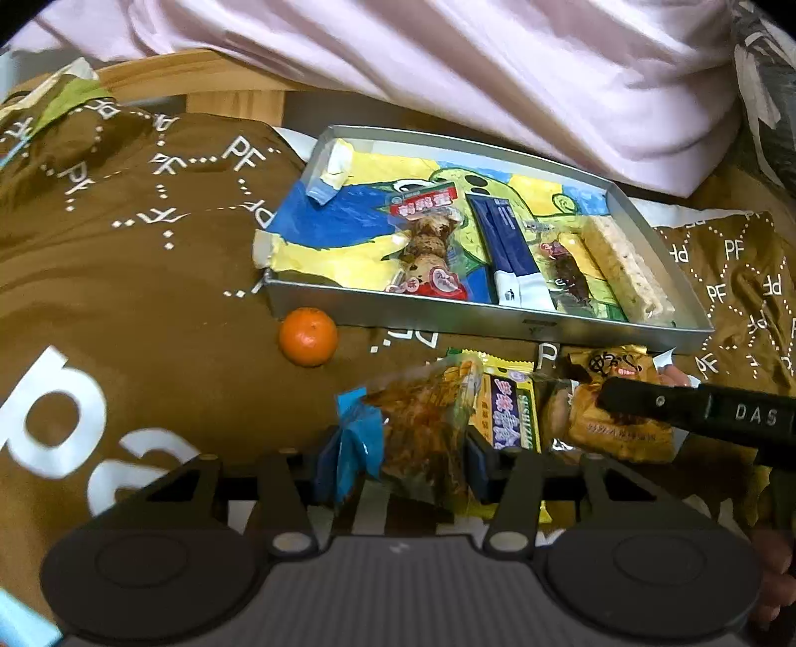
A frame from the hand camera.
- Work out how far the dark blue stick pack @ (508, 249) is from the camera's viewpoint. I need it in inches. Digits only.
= 11.0
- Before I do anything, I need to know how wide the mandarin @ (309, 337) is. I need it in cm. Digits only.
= 3.4
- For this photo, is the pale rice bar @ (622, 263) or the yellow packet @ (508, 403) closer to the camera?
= yellow packet
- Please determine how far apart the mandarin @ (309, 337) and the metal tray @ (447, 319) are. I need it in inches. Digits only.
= 3.3
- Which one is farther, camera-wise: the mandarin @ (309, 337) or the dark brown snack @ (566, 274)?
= dark brown snack
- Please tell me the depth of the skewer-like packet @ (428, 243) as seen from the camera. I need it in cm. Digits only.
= 25.0
